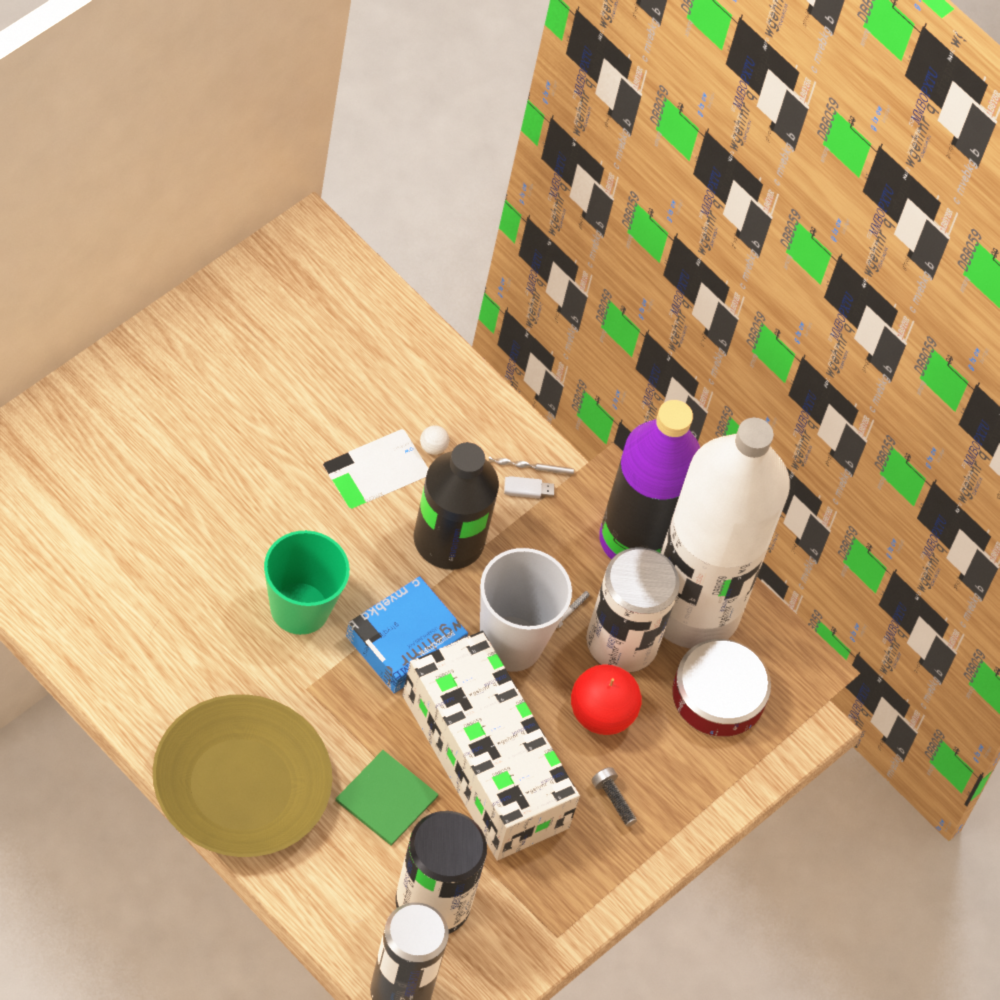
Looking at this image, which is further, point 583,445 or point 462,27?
point 462,27

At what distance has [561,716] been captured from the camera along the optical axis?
349.4cm

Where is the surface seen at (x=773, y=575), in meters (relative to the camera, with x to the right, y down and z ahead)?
(0.294, 0.081, 4.203)

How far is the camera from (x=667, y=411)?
11.174ft

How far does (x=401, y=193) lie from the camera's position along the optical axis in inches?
180.19

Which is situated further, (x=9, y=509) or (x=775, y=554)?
(x=775, y=554)

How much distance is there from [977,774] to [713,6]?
0.927 m

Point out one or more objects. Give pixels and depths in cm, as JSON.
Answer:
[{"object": "plate", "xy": [242, 775], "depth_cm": 342.3}, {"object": "box", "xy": [490, 745], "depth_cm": 339.4}]

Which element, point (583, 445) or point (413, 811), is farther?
point (583, 445)

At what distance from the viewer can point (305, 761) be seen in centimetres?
342.8

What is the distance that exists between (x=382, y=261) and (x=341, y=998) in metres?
0.747

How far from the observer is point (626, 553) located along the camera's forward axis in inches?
135.59

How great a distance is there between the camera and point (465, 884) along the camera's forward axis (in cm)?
328.5

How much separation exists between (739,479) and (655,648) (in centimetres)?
24.3

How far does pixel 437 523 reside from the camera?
349.1 cm

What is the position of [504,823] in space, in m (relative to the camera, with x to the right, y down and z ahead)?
(0.004, 0.277, 3.359)

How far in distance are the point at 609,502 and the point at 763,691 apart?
0.725ft

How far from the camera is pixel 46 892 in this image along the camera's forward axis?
13.404 feet
